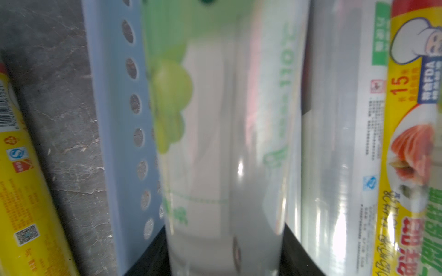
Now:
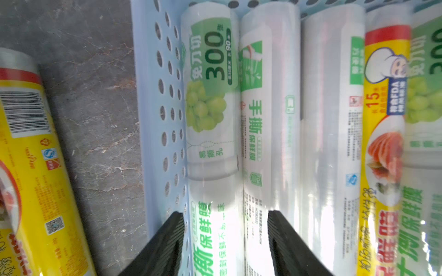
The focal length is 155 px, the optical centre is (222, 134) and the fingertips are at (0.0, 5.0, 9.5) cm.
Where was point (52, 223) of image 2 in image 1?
[24, 232]
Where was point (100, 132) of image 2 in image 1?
[79, 128]
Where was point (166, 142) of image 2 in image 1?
[142, 142]
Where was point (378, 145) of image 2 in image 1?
[405, 141]
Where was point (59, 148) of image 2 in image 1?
[30, 147]
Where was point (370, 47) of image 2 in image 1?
[399, 18]
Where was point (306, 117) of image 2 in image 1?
[314, 107]
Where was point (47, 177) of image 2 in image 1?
[15, 181]
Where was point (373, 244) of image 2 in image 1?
[394, 255]
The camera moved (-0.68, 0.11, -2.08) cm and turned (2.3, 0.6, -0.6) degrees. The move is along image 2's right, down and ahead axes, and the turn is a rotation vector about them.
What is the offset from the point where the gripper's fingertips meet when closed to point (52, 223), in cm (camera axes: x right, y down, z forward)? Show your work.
Same point in image 1: (24, 232)
Lens distortion: small
With the camera's turn undone = (24, 232) rotated by (-2.3, -0.6, 0.6) degrees = (13, 240)
Parallax in x = 13 − 52 = -39 px
Pixels from centre = 13 − 222 = -209 px
Depth = (focal length × move right − pixels from centre × move ahead) / parallax = (155 × (-0.68) − (-209) × (-2.08)) / (-39) = (-105.4 − 434.72) / (-39) = -540.12 / (-39) = 13.8 cm
Right of the camera ≈ -15.2 cm
Down from the camera ≈ 7.4 cm
Offset = (right, down, depth) − fingertips = (-15.2, 7.4, 13.8) − (0.0, 5.0, 9.5) = (-15.2, 2.4, 4.3) cm
Would the fingertips close on that exact spot? no
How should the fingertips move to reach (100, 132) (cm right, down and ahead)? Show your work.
Same point in image 1: (79, 128)
Lens distortion: small
With the camera's turn undone = (79, 128) rotated by (-2.3, -0.6, 0.6) degrees = (76, 133)
Parallax in x = 76 − 100 = -24 px
Pixels from centre = 76 − 222 = -146 px
Depth = (focal length × move right − pixels from centre × move ahead) / parallax = (155 × (-0.68) − (-146) × (-2.08)) / (-24) = (-105.4 − 303.68) / (-24) = -409.08 / (-24) = 17.0 cm
Right of the camera = (x − centre x) × depth / focal length = (100 − 222) × 17.0 / 155 = -13.4 cm
Down from the camera = (y − centre y) × depth / focal length = (132 − 134) × 17.0 / 155 = -0.2 cm
Offset = (right, down, depth) − fingertips = (-13.4, -0.2, 17.0) − (0.0, 5.0, 9.5) = (-13.4, -5.2, 7.5) cm
Would the fingertips close on that exact spot? no
